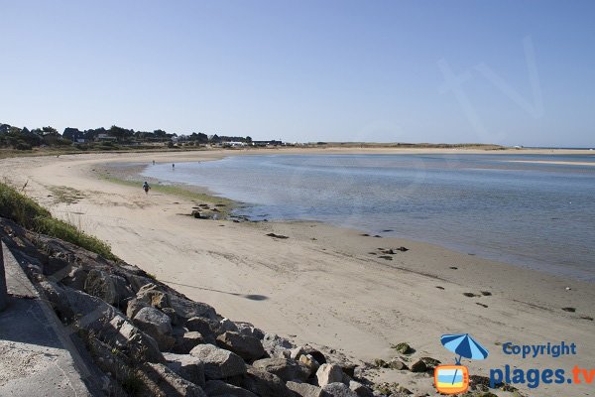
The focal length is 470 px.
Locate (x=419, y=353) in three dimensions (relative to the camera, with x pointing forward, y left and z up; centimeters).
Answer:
(720, -187, -237)

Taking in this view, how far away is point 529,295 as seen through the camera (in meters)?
10.6

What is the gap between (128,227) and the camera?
15.6 metres

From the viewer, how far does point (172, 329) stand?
4.95m

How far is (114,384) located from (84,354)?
1.09ft

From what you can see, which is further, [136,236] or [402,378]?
[136,236]

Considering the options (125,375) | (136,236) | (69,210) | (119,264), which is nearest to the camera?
(125,375)

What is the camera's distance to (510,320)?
8.92m

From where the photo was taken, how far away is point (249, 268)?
1154 cm

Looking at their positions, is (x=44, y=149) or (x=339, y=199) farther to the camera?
(x=44, y=149)

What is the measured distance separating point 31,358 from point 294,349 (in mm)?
3441

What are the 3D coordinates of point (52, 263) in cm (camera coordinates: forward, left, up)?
(550, 286, -76)

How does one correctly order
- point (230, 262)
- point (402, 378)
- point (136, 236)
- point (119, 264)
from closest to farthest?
point (402, 378)
point (119, 264)
point (230, 262)
point (136, 236)

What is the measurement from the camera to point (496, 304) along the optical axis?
988 cm

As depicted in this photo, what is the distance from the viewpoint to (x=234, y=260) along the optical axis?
12.2 metres

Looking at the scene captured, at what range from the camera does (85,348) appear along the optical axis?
10.8 feet

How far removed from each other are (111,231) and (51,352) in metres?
12.5

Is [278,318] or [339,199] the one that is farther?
[339,199]

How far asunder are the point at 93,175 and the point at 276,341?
35.6m

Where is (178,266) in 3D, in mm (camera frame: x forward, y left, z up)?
(11148, 2824, -1606)

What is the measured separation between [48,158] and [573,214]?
56.0m

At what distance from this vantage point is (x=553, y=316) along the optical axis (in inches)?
368

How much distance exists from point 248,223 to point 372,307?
999 centimetres
